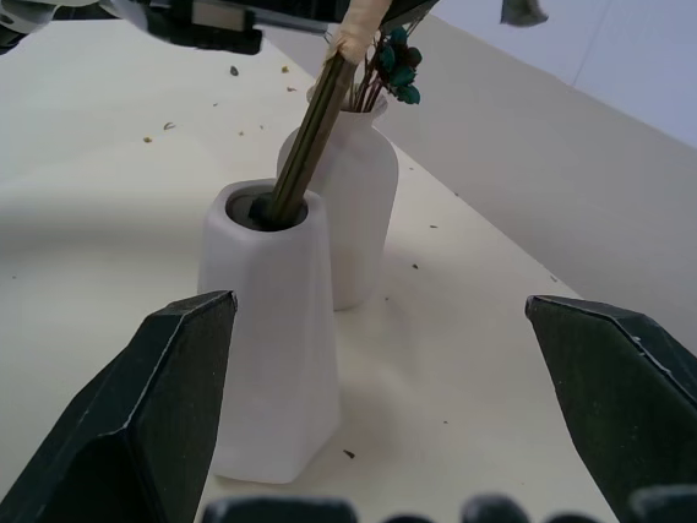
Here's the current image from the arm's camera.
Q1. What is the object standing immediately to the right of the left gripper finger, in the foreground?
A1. A white vase

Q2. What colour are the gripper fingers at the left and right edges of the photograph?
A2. The gripper fingers are black.

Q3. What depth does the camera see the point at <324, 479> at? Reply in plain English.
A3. Depth: 24.4 cm.

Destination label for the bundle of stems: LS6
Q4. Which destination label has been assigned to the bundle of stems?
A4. LS6

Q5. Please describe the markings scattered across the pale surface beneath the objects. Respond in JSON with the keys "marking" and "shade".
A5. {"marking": "small scattered flecks of debris", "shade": "mostly dark or brown"}

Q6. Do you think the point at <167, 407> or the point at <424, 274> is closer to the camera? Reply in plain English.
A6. The point at <167, 407> is closest.

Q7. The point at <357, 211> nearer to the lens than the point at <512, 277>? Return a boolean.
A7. True

